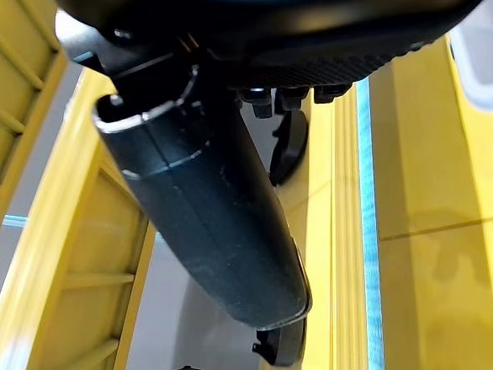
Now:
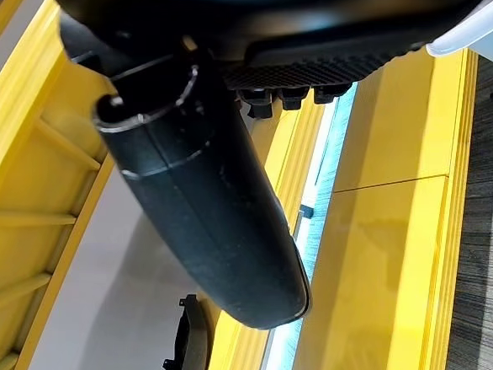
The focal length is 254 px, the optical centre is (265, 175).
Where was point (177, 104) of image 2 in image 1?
on the gripper
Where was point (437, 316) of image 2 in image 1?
out of view
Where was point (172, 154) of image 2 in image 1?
on the gripper
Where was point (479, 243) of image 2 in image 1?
out of view
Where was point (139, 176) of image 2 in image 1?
on the gripper
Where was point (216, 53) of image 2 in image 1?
on the gripper
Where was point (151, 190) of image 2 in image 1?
on the gripper
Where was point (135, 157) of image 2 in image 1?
on the gripper
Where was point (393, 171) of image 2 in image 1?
[448, 212]
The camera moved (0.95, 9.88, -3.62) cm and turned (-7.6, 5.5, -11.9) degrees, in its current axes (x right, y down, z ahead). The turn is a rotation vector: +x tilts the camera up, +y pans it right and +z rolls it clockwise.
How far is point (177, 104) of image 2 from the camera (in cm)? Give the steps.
Same point in image 1: it moves with the camera, so can't triangulate
Depth by eye ~ 5.2 cm
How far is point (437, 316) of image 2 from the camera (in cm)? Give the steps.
Same point in image 1: out of view, so can't triangulate
Depth by eye ~ 45.7 cm
